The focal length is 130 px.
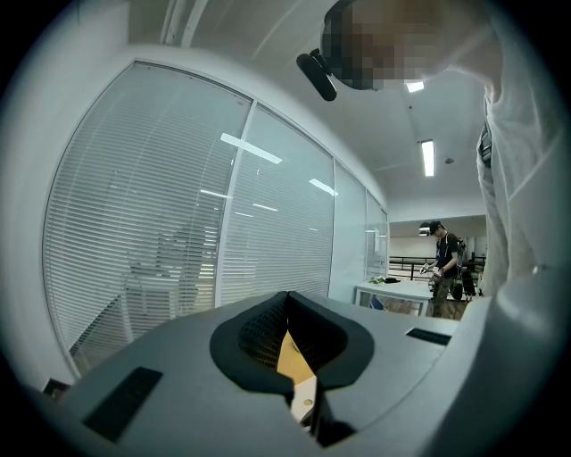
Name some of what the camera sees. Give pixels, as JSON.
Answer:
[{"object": "person", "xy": [443, 268]}]

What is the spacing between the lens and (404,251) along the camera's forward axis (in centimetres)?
407.7

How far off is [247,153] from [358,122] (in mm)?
2557

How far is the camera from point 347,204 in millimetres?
1757

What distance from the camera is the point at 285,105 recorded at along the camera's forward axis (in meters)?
1.112

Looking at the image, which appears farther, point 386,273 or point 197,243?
point 386,273

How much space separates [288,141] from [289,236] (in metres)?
0.867

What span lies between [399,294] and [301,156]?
6.521ft

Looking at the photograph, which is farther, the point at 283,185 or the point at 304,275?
the point at 304,275

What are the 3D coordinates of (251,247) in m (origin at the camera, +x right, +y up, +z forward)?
(-0.215, -0.131, 0.847)

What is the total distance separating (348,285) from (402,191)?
12.307 feet

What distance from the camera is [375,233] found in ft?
8.459

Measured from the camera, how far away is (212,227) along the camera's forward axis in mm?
700

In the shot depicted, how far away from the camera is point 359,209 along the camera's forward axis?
2021mm

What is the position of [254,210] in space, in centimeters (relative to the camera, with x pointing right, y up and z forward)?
(-19.8, 11.5, 87.7)

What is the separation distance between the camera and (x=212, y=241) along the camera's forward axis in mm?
697

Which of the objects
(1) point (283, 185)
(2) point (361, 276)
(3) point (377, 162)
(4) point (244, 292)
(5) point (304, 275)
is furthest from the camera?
(3) point (377, 162)

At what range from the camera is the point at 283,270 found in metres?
1.003
